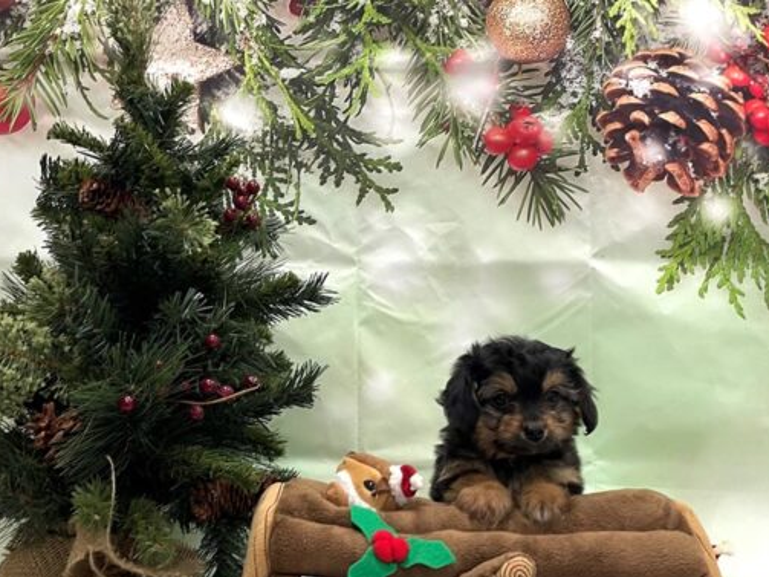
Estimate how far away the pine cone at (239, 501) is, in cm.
53.6
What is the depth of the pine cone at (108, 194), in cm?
53.8
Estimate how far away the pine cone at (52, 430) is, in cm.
52.2
